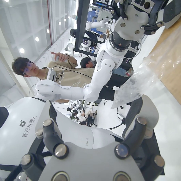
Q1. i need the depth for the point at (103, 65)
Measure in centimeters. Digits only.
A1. 32.7

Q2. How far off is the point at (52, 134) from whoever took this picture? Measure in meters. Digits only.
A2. 0.071

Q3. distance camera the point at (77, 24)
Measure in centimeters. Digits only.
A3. 54.6

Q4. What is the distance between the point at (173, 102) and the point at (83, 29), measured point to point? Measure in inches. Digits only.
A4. 30.6

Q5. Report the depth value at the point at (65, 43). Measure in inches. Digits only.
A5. 185.9

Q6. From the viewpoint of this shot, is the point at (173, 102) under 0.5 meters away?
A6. Yes.

